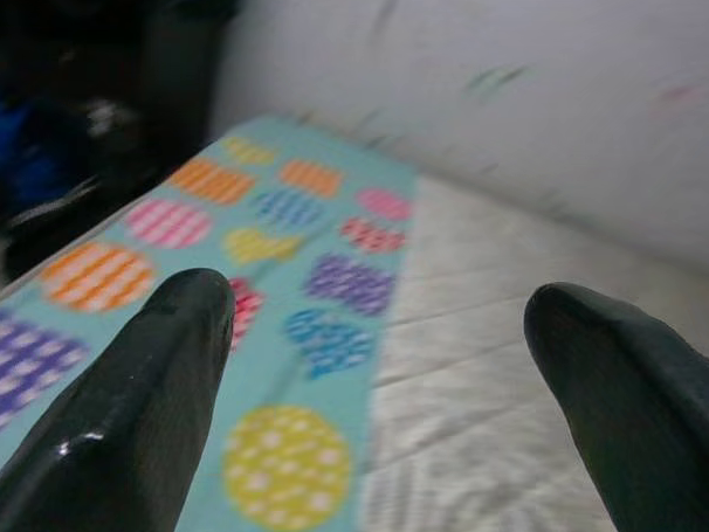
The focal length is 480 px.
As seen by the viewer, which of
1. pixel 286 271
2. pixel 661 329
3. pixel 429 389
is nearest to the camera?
pixel 661 329

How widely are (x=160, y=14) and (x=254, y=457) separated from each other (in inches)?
33.33

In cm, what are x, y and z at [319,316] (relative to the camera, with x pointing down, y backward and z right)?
(7.3, -68.9, -5.0)

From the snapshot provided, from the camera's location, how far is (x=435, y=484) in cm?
52.2

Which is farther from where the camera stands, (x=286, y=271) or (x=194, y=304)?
(x=286, y=271)

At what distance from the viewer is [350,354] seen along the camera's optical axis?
0.643 m

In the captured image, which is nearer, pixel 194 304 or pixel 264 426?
pixel 194 304

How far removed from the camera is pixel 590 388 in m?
0.081

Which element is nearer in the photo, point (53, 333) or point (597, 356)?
point (597, 356)

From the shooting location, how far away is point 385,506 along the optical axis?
48.2 centimetres

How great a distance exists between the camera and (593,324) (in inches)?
3.21

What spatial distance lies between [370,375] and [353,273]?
0.754 ft

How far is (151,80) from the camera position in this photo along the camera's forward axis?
99.6cm

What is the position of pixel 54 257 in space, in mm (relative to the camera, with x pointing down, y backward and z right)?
(-11, -625, -397)

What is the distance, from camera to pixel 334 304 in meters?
0.723

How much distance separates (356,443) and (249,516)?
142 millimetres

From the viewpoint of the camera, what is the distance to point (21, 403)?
0.454m

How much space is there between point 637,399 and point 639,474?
0.036 ft

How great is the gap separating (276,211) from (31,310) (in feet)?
1.471

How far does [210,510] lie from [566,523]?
1.270 feet

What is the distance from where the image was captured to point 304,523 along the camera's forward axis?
1.445ft

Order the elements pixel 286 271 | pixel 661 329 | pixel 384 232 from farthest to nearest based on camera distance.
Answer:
pixel 384 232
pixel 286 271
pixel 661 329

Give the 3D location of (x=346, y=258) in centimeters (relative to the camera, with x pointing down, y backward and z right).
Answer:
(-1.2, -83.9, -1.3)
